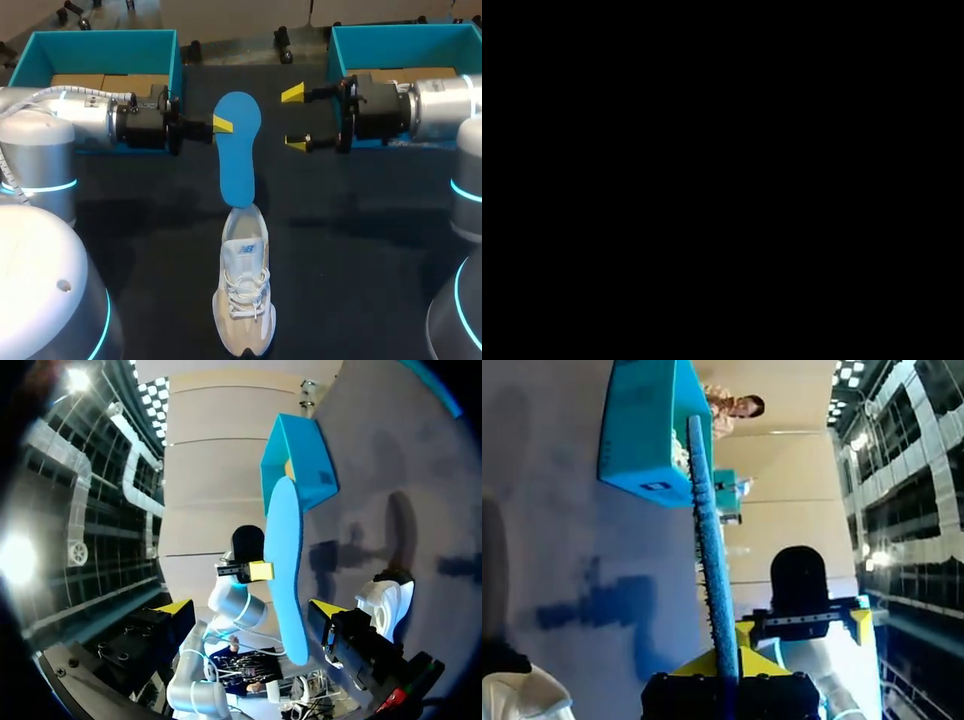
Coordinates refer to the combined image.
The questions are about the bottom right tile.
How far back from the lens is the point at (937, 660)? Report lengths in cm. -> 319.1 centimetres
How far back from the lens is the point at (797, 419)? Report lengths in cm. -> 259.7 centimetres
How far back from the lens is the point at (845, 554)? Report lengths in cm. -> 225.0 centimetres
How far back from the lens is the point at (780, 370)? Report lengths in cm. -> 196.5 centimetres
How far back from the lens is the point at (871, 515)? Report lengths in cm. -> 587.9 centimetres
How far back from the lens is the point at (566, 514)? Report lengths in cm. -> 32.8 centimetres
